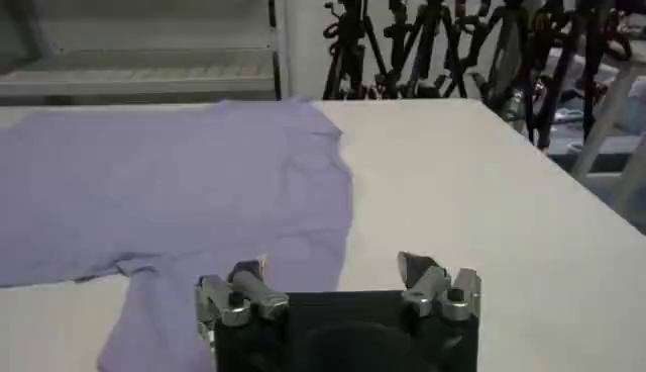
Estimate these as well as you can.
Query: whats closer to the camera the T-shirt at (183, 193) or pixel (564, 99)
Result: T-shirt at (183, 193)
